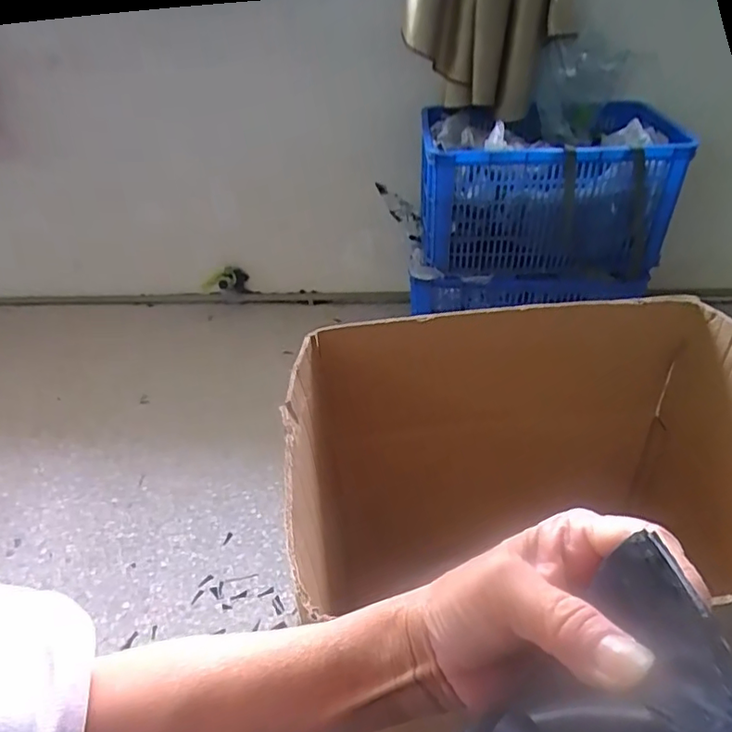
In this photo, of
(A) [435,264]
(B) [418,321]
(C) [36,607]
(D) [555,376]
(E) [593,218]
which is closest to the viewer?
(C) [36,607]

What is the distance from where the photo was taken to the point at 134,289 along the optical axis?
2.398 m

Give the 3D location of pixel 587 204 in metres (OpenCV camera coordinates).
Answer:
(0.533, -0.388, 1.341)

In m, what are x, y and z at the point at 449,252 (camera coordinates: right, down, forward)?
(0.220, -0.298, 1.467)

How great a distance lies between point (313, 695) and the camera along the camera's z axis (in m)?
0.242

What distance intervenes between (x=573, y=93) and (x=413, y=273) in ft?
2.002

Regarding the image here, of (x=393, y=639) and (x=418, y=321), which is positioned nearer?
(x=393, y=639)

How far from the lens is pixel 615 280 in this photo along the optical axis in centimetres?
145.7

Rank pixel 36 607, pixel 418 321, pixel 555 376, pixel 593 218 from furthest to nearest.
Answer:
pixel 593 218
pixel 555 376
pixel 418 321
pixel 36 607

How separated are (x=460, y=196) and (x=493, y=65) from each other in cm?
33.6

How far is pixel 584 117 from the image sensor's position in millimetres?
1517

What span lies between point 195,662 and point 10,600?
0.307 feet

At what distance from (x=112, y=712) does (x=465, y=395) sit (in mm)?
750

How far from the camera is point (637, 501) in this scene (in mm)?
1005

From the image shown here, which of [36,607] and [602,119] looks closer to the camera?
[36,607]

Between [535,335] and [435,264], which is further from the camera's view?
[435,264]

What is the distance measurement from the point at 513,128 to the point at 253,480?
1158mm

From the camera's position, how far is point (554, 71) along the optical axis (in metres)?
1.411

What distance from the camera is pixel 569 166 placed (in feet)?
4.100

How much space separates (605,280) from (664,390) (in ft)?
2.088

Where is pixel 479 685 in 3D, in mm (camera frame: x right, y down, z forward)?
(44, 125, 218)

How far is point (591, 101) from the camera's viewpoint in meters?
1.488

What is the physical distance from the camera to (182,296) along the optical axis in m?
2.526
